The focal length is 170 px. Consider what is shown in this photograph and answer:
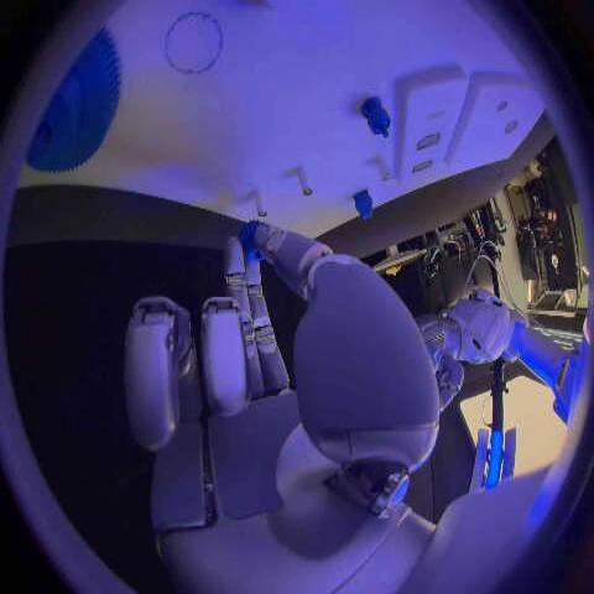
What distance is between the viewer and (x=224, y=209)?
0.456ft

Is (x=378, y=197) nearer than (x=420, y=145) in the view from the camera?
No

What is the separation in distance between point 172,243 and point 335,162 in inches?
7.02

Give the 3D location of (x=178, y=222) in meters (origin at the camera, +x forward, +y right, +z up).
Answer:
(0.131, -0.109, 0.057)

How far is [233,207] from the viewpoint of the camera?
14.0 centimetres

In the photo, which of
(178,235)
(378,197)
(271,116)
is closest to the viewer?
(271,116)

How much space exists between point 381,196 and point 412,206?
10.9 centimetres

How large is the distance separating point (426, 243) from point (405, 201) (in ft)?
4.50

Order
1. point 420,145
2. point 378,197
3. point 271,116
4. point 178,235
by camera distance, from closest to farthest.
point 271,116, point 420,145, point 178,235, point 378,197

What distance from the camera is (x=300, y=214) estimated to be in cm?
19.2

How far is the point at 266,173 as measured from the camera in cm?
11.5

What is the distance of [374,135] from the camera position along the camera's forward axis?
96mm

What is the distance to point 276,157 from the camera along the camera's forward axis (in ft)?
0.34

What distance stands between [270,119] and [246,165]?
34mm

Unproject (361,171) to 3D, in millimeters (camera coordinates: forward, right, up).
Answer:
(137, 68, 98)

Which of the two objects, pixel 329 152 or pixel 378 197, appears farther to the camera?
pixel 378 197

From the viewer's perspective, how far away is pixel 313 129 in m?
0.09

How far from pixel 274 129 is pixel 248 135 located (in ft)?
0.05

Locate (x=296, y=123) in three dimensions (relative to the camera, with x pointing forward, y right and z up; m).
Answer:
(0.081, 0.002, 0.085)

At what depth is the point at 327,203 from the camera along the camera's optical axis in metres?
0.18

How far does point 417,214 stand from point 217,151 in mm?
381

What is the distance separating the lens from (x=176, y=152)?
69mm
